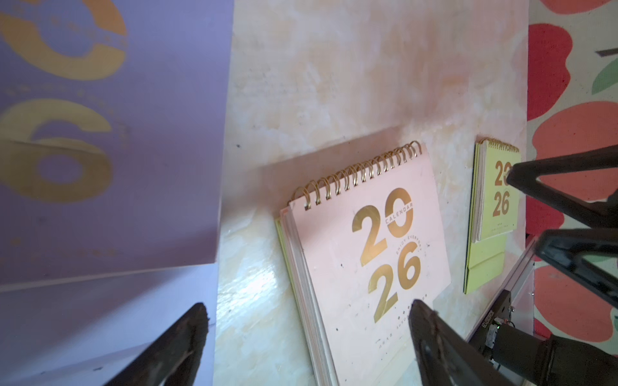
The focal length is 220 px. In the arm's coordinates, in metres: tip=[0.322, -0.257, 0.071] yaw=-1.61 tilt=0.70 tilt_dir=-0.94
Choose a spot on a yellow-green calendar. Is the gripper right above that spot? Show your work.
Yellow-green calendar: pixel (283, 239)
Spot straight below the gripper: (258, 265)
Error right in the image: about 0.016 m
Error up in the image: about 0.016 m
Image right, in the arm's axes = (cos(yaw), sin(yaw)) = (cos(-1.61), sin(-1.61)) = (-0.039, -0.999)
Image up, in the arm's axes = (-sin(yaw), cos(yaw)) = (0.999, -0.039)
Move = error right * image right + error up * image up = 0.016 * (-0.039, -0.999) + 0.016 * (0.999, -0.039) = (0.015, -0.017) m
New position = tip + move = (0.322, -0.257) + (0.015, -0.017) = (0.337, -0.274) m
Length of the move = sqrt(0.015^2 + (-0.017)^2) = 0.023 m
Lined up (within 0.02 m)? 0.023 >= 0.02, so no
